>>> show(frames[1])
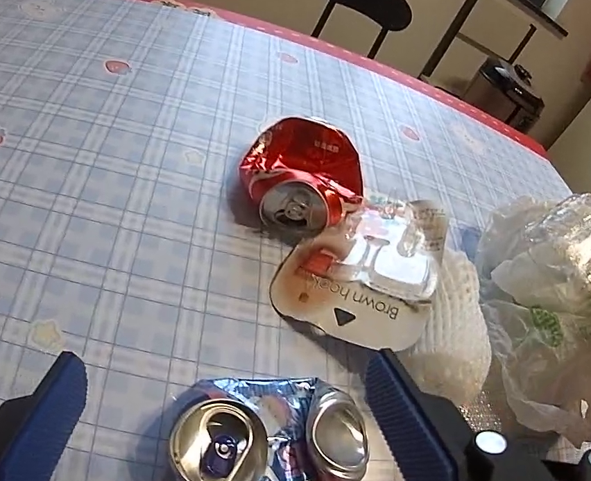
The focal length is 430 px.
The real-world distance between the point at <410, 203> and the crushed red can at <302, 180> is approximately 0.136 metres.
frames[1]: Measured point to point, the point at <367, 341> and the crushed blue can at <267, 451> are 0.104 metres apart.
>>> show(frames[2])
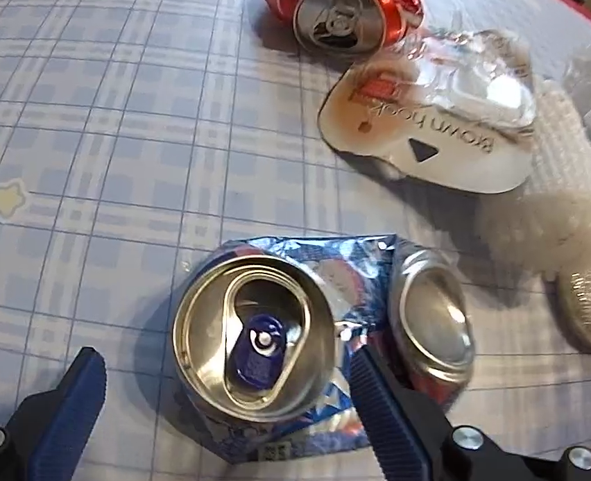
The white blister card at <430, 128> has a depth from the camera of 0.202 metres.
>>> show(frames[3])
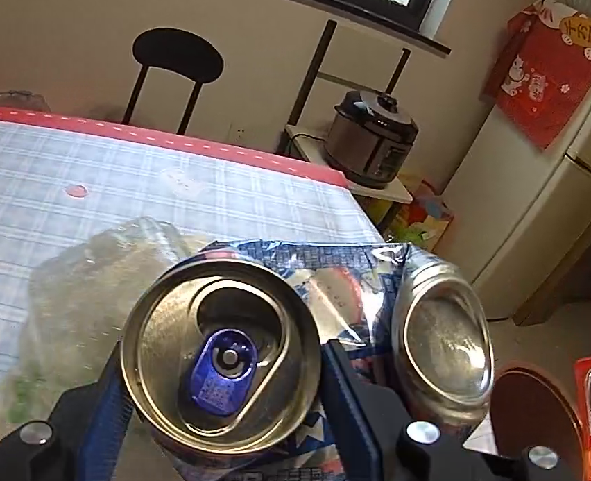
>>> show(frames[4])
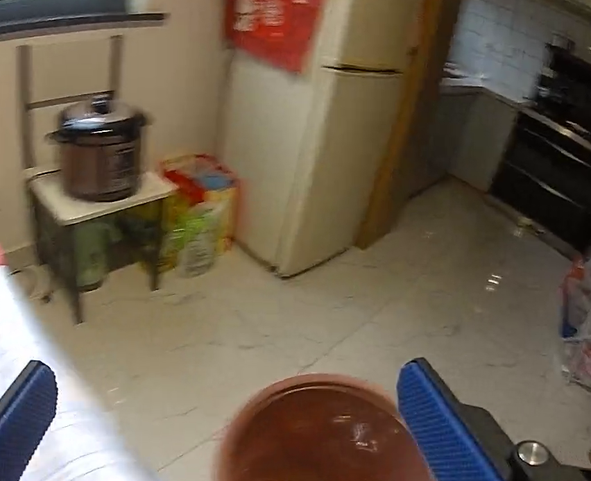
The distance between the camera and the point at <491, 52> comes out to 3.018 metres.
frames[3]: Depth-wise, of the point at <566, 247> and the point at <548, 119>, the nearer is the point at <548, 119>.
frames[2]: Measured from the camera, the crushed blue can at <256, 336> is 0.125 metres away.
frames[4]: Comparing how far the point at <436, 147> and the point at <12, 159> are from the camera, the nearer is the point at <12, 159>.
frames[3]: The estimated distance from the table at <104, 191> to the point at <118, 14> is 0.947 metres.
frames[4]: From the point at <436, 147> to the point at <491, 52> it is 1.249 metres.
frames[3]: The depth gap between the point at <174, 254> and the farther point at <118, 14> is 0.854 metres.
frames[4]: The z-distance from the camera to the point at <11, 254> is 1.347 metres.
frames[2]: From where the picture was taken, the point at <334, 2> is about 0.203 metres away.
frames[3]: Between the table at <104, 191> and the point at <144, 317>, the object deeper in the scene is the table at <104, 191>.
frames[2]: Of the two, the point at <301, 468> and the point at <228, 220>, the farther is the point at <228, 220>.
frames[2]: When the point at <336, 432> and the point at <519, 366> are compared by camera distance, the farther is the point at <519, 366>.
